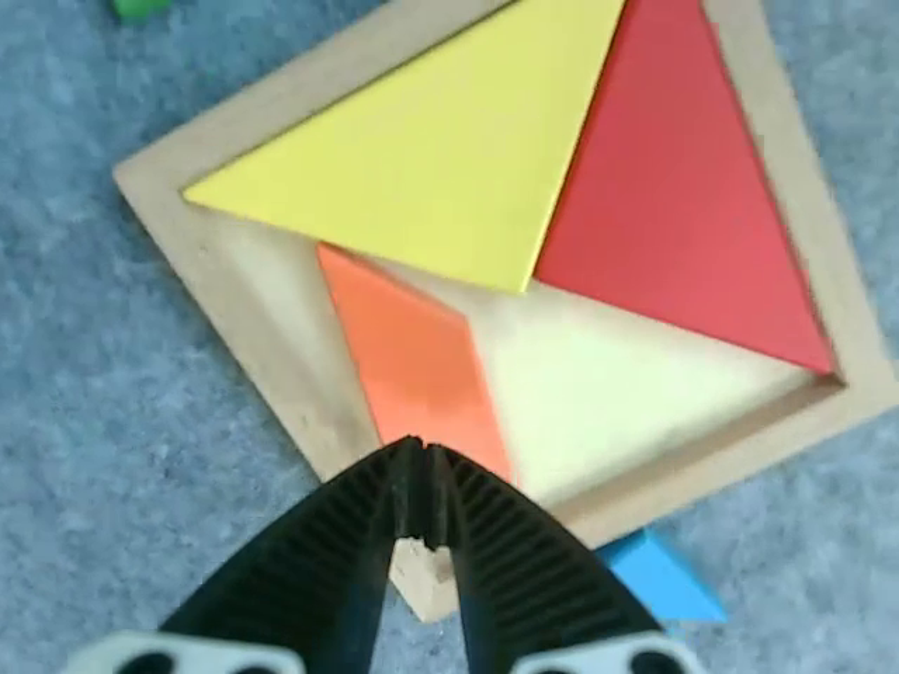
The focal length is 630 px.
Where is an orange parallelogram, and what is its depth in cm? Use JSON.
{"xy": [415, 367], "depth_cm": 13.1}
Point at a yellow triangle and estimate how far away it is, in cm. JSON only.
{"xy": [434, 155], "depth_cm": 11.6}
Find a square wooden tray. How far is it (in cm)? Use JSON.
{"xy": [252, 353], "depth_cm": 12.7}
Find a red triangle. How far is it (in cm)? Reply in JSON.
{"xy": [674, 198], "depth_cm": 12.3}
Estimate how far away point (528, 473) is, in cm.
14.5
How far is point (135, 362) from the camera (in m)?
0.136
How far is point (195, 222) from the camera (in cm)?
12.0
